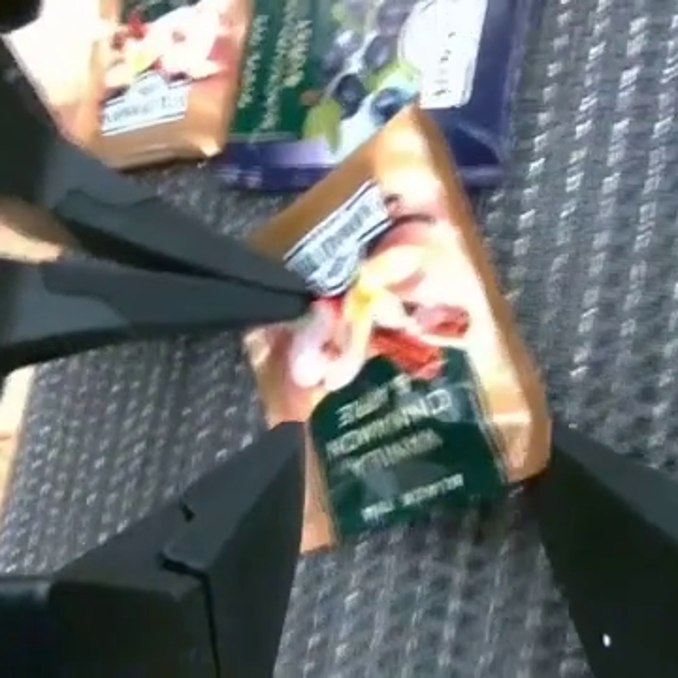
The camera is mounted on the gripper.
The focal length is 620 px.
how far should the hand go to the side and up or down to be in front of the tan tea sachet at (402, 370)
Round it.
left by 0cm, up by 1cm
